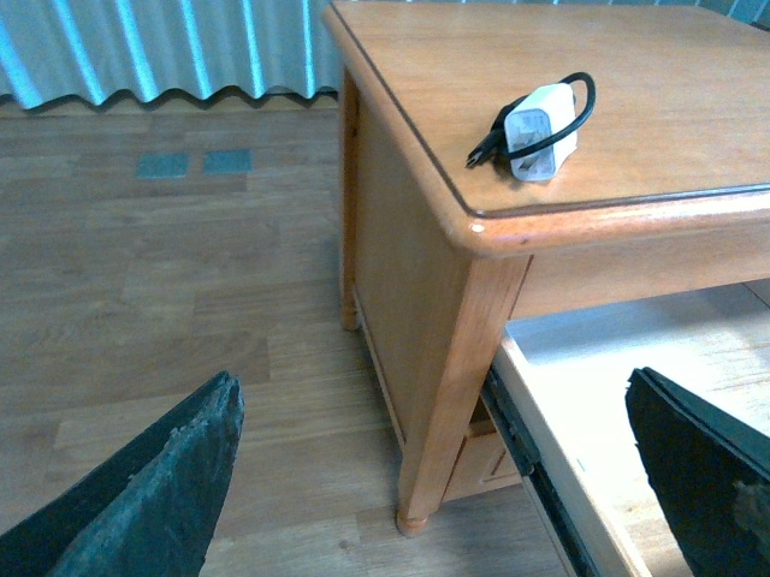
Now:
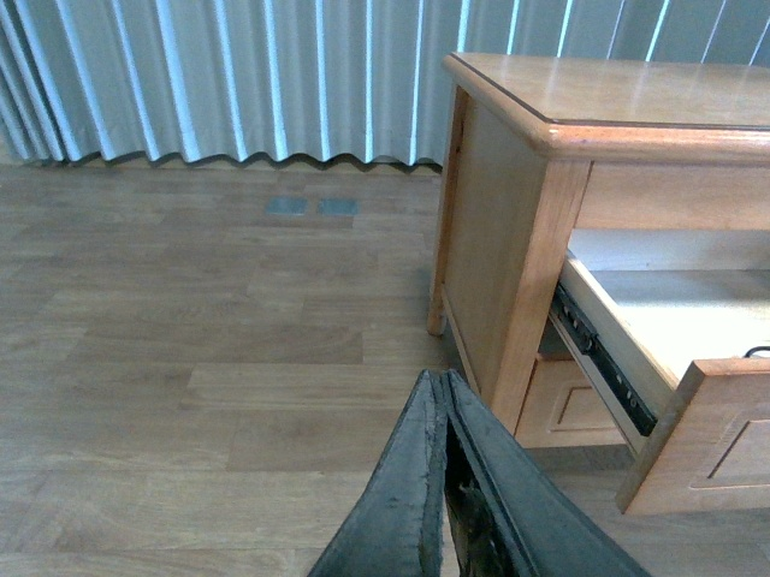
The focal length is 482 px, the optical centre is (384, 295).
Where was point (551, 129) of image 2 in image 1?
[475, 225]
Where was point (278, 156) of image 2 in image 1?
[146, 96]
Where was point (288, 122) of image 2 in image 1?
[150, 52]
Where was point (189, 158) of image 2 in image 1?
[26, 103]
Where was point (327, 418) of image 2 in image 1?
[234, 462]
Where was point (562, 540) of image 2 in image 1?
on the gripper
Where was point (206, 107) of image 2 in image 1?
[34, 36]
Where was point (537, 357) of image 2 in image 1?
[466, 434]
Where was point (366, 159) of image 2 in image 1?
[256, 93]
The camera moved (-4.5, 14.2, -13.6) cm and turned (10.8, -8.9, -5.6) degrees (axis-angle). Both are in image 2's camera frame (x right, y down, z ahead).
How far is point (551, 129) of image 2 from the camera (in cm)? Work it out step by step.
Same point in image 1: (475, 225)
Lens distortion: small
Corrected for the turn = (475, 225) rotated by (-10.8, 8.9, 5.6) degrees = (557, 329)
Shift in y = 329 - 129 = 200 px
Pixels from centre = 329 - 295 = 34 px
Depth = (focal length × move down - pixels from centre × move ahead) / shift = (482 × 14.2 - 34 × (-13.6)) / 200 = (6844.4 - (-462.4)) / 200 = 7306.8 / 200 = 36.5 cm
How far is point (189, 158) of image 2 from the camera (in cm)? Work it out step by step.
Same point in image 1: (26, 103)
Lens distortion: small
Corrected for the turn = (26, 103) rotated by (-10.8, 8.9, 5.6) degrees = (159, 189)
Shift in y = 189 - 158 = 31 px
Pixels from centre = 189 - 295 = -106 px
Depth = (focal length × move down - pixels from centre × move ahead) / shift = (482 × 14.2 - (-106) × (-13.6)) / 31 = (6844.4 - 1441.6) / 31 = 5402.8 / 31 = 174.3 cm
